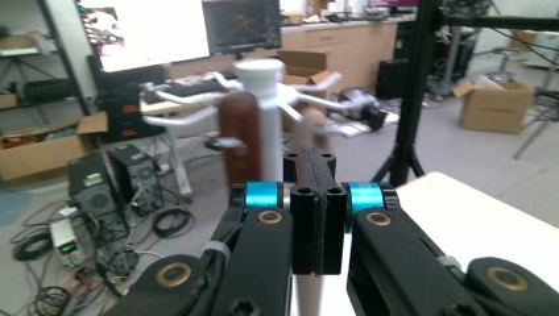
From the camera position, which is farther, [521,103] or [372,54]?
[372,54]

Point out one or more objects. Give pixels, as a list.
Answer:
- dark brown handle (239, 134)
- white rack (261, 112)

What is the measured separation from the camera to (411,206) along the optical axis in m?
0.706

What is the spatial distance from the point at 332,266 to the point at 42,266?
185.2cm

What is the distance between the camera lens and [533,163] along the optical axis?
6.599ft

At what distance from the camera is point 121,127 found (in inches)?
100.03

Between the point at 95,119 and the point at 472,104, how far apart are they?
3.174 m

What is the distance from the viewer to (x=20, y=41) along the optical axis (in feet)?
7.078

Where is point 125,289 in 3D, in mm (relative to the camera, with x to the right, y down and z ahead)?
(-682, 584, 1259)

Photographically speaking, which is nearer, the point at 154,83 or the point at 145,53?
the point at 145,53

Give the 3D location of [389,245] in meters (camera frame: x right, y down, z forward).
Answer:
(0.024, 0.019, 0.062)

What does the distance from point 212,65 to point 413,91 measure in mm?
1499

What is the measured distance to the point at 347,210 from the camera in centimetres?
8.4

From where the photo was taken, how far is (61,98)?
2.331 meters

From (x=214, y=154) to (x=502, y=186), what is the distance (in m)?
2.029

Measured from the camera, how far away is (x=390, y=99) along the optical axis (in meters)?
3.287

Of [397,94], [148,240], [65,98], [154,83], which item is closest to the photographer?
[148,240]

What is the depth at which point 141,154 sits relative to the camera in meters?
1.641
